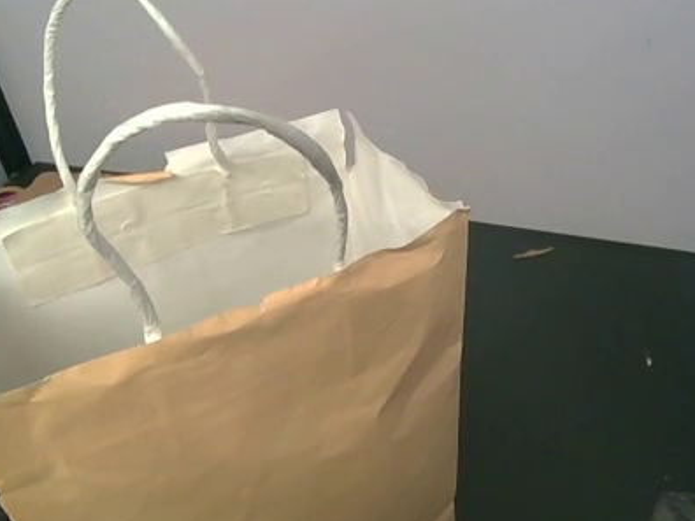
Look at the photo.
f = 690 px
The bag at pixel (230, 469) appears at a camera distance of 272 millimeters.
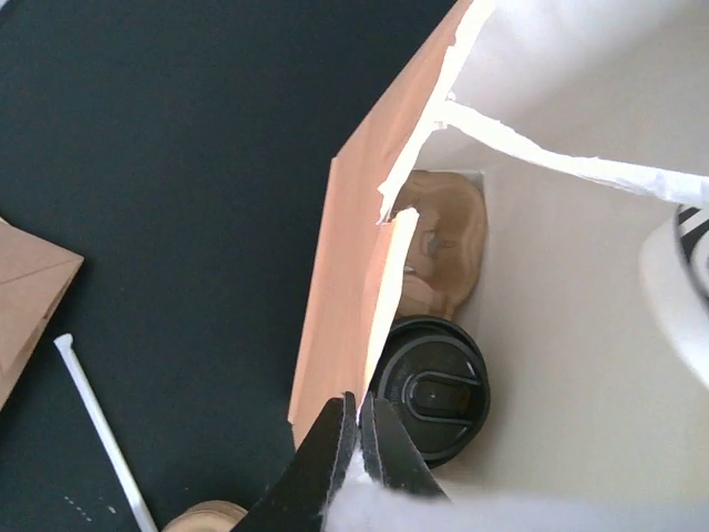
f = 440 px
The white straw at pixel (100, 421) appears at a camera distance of 371 millimeters.
